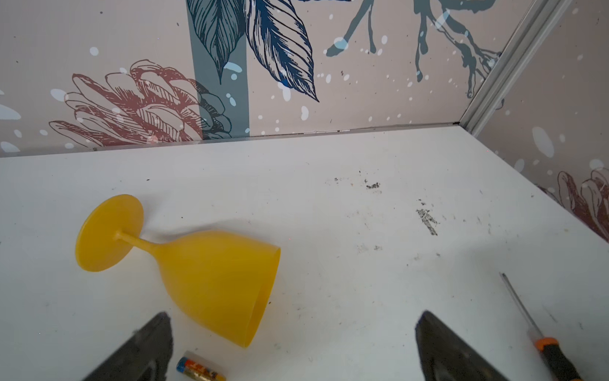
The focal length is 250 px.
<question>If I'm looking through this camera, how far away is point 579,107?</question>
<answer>around 482 mm</answer>
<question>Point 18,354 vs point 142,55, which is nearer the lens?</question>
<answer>point 18,354</answer>
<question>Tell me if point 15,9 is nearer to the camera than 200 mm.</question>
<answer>no</answer>
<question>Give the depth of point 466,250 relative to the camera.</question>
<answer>around 360 mm</answer>
